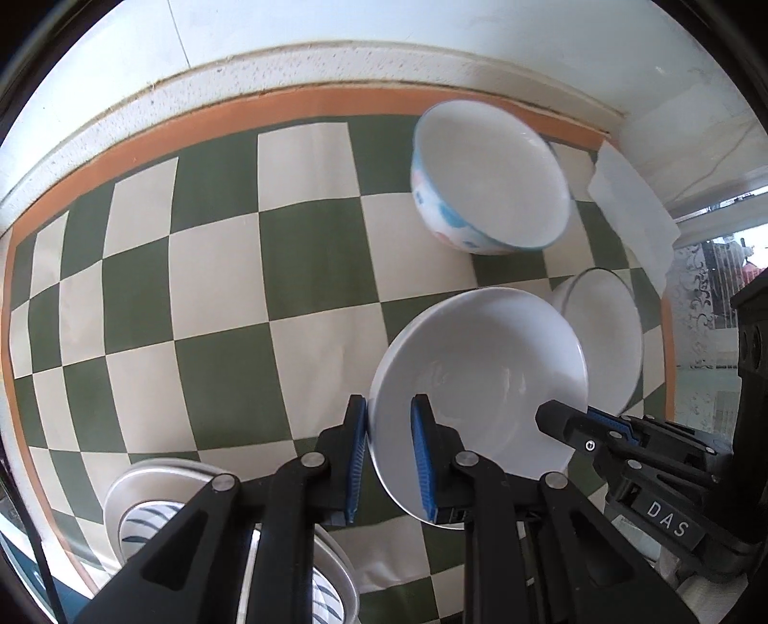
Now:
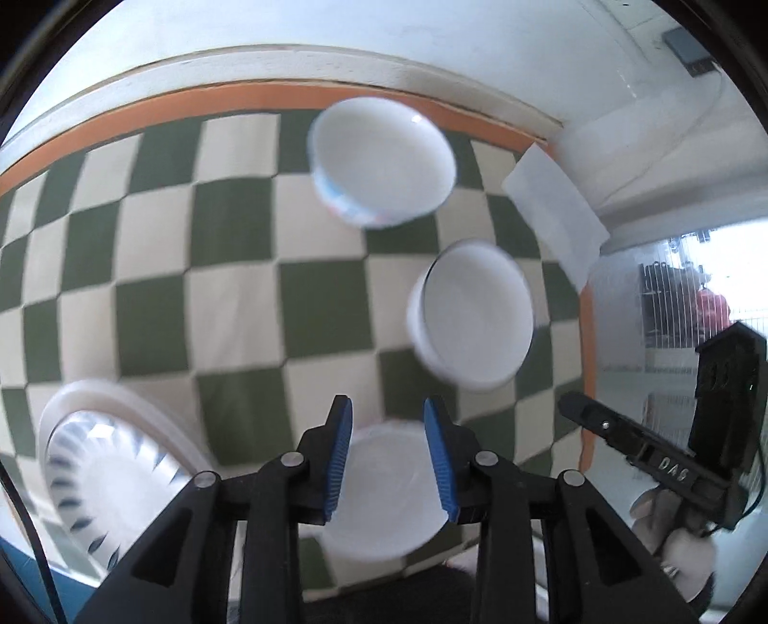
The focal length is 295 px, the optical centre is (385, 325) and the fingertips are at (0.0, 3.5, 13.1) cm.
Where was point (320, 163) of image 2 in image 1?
[426, 180]
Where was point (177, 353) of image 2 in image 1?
[268, 418]
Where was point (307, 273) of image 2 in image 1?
[418, 314]
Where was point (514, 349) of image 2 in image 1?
[630, 372]
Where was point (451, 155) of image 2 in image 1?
[559, 168]
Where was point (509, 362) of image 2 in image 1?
[624, 387]
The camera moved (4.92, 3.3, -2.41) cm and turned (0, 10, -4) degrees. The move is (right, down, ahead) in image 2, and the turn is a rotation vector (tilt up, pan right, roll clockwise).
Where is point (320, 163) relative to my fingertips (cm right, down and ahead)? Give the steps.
In image 1: (426, 180)
Lens distortion: too large to triangulate
Depth ~ 17.1 cm
Right of the camera ~ -4.3 cm
Down from the camera ~ -10.7 cm
From the fingertips = (right, down, depth) - fingertips = (-4.3, -10.7, 17.1) - (0.0, 3.5, 13.1) = (-4.3, -14.2, 4.0) cm
Between the fingers? no
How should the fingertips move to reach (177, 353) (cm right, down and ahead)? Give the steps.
In image 1: (268, 418)
Lens distortion: large, but it mostly cancels out here
Without the rotation = (268, 418) rotated by (0, -10, 4) degrees = (196, 416)
Parallax in y = 416 - 353 = 63 px
Pixels from centre = 416 - 325 = 91 px
Depth = (focal length * move down - pixels from centre * move ahead) / parallax = (295 * 3.3 - 91 * (-2.41)) / 63 = (973.5 - (-219.31)) / 63 = 1192.81 / 63 = 18.9 cm
Right of the camera ~ -16.4 cm
Down from the camera ~ 2.2 cm
From the fingertips = (right, down, depth) - fingertips = (-16.4, 2.2, 18.9) - (0.0, 3.5, 13.1) = (-16.4, -1.3, 5.8) cm
Between the fingers? no
